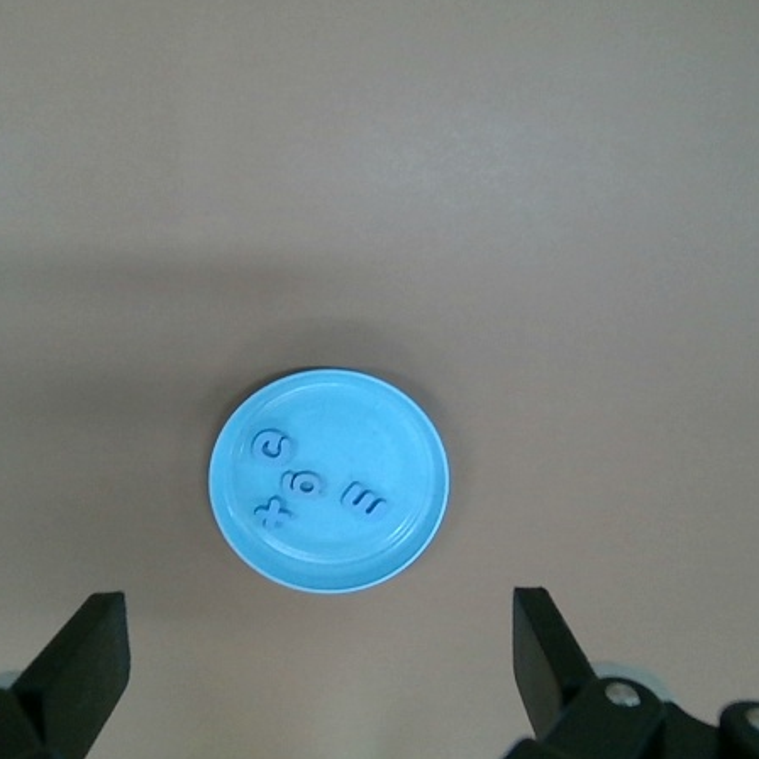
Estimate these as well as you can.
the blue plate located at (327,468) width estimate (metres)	0.198
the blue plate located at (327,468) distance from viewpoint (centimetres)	56.1
